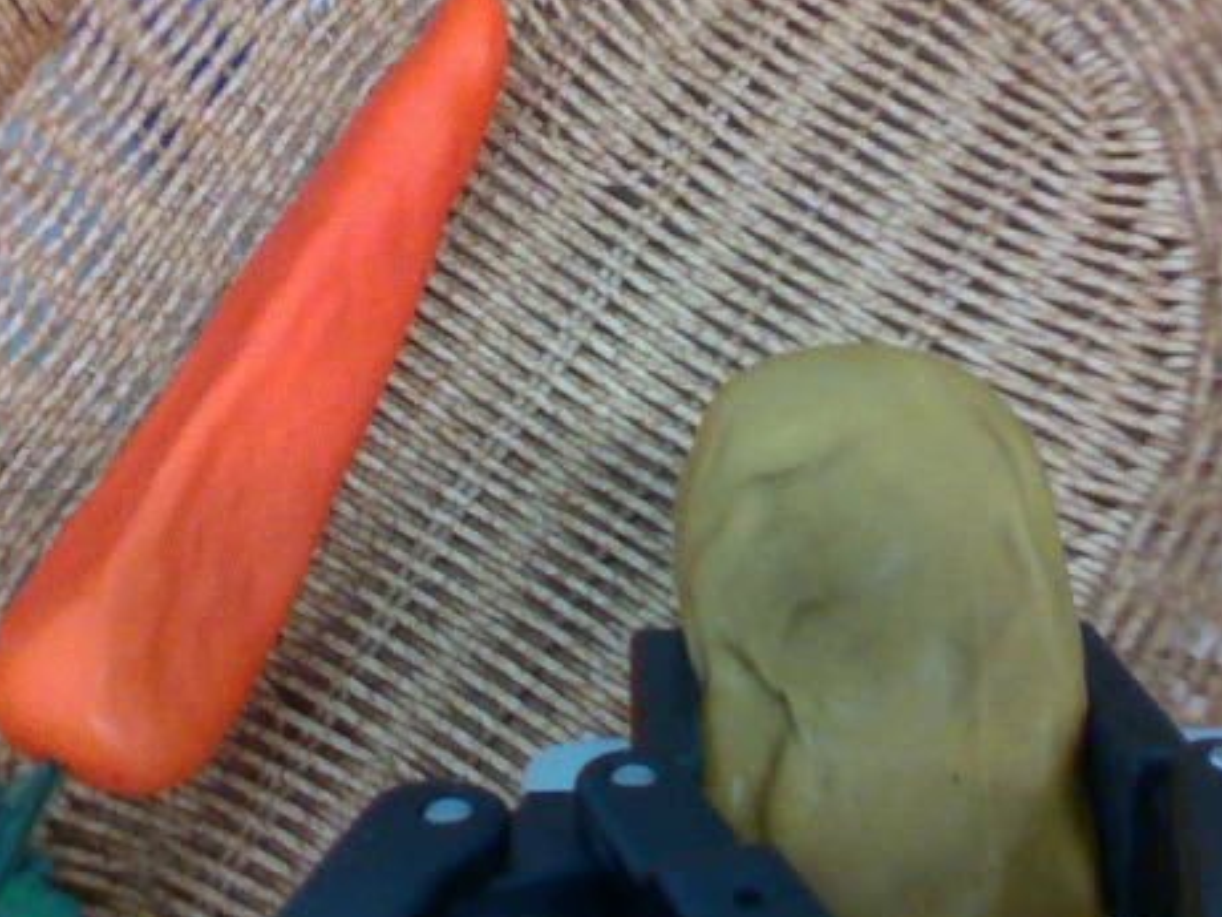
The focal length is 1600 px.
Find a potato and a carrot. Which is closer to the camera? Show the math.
Potato: pixel (880, 623), depth ~ 16.4 cm
Carrot: pixel (131, 649), depth ~ 26.5 cm
Depths: 16.4 < 26.5
Closer to the camera: potato
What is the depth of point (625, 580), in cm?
30.5
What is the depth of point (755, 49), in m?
0.33
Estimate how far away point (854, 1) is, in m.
0.33
